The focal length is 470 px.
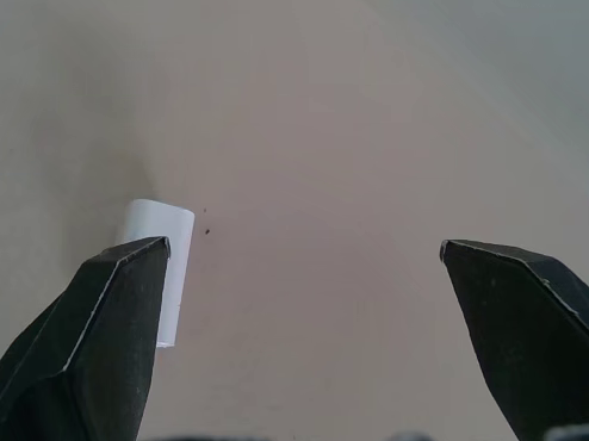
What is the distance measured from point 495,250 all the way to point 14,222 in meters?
0.163

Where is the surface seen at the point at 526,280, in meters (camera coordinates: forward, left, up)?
(0.077, -0.037, -0.010)

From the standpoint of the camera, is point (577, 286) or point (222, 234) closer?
point (577, 286)

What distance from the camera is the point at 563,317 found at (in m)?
0.069

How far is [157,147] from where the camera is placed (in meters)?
0.206

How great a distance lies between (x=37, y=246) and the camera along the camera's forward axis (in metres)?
0.172

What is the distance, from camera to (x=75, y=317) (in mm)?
65

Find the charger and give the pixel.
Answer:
(172,266)

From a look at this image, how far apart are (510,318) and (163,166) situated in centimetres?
16.1

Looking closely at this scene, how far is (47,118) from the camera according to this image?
0.183m

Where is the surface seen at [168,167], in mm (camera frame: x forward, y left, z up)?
(206, 56, 24)

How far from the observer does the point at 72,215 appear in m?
0.181

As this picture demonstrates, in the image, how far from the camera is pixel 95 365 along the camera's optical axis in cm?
6.4

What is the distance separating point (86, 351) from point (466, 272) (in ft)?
0.235

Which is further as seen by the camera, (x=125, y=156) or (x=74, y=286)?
(x=125, y=156)

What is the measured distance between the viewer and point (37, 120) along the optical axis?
18.1 centimetres

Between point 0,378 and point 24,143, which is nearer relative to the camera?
point 0,378
